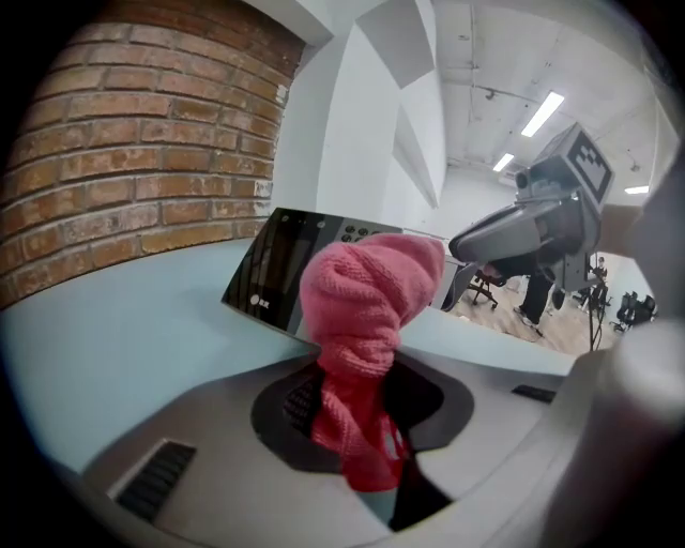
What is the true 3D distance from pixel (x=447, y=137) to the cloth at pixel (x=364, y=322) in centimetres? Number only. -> 451.9
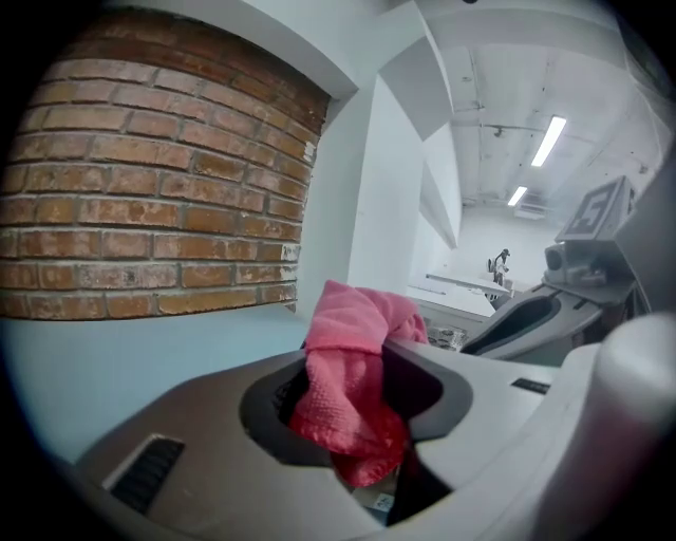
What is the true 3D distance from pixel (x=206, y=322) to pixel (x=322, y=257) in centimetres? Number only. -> 29.9
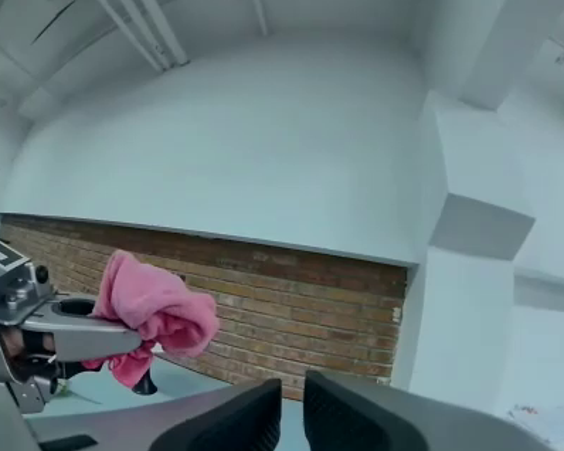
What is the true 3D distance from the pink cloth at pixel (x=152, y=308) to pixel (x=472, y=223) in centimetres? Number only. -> 86.4
